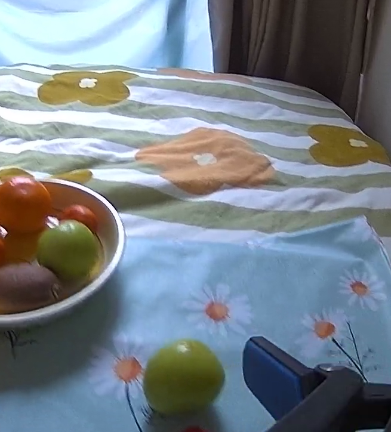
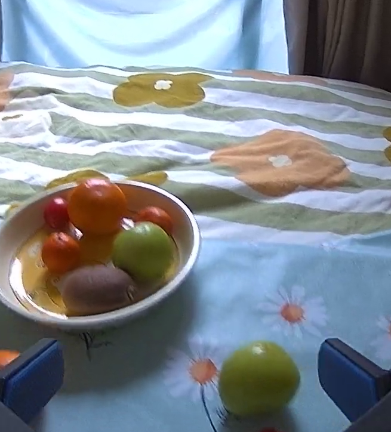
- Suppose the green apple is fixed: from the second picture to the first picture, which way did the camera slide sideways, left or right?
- Right
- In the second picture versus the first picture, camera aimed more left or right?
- Left
